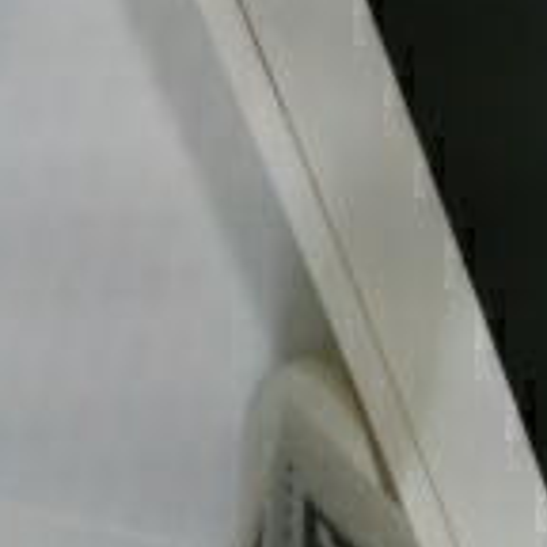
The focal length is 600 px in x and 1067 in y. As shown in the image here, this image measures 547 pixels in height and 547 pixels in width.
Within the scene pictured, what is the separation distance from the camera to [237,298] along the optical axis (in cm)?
15.0

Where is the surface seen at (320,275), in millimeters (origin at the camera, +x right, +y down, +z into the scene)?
(10, 0, 123)

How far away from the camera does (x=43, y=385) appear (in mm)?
152

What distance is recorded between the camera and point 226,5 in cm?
11.8

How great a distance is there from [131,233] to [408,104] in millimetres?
70

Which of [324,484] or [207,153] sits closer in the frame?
[324,484]

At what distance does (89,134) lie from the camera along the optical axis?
0.481 ft

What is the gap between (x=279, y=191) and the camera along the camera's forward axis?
0.121 m

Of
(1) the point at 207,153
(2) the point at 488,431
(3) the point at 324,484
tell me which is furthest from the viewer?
(1) the point at 207,153

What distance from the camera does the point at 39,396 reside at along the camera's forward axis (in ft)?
0.498

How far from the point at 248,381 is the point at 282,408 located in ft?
0.060

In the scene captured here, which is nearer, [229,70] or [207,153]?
[229,70]

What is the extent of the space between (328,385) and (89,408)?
59mm

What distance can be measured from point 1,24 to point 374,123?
86 millimetres

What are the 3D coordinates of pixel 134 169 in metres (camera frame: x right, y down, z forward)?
(-0.033, -0.014, 0.147)

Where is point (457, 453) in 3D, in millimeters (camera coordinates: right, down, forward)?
(40, 22, 127)

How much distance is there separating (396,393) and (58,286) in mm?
82

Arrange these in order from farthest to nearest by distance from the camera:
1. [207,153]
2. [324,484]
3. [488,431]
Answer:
1. [207,153]
2. [488,431]
3. [324,484]

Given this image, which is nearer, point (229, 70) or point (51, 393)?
point (229, 70)

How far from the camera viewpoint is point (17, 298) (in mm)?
150

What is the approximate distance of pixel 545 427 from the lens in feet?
0.511

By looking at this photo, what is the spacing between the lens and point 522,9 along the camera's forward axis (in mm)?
146

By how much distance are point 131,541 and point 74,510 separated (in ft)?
0.047
